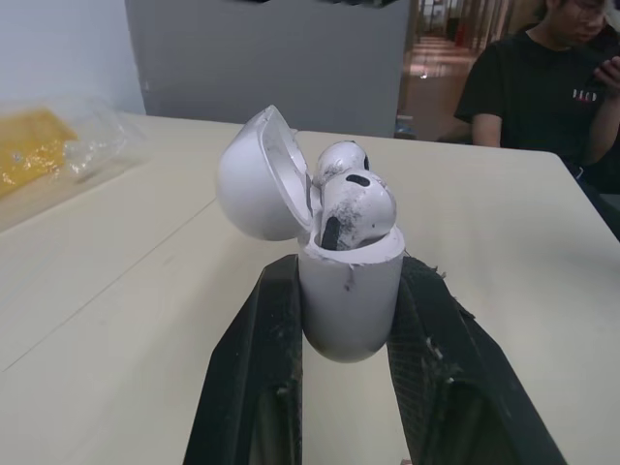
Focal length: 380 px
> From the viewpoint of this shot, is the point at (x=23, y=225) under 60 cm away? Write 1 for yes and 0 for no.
1
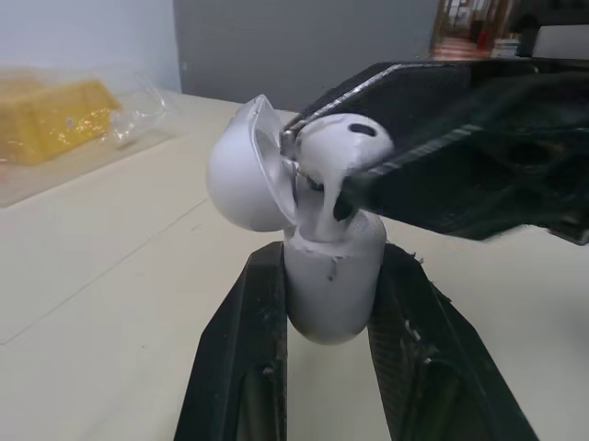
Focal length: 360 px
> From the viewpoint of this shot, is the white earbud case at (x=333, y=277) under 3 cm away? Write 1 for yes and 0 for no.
0
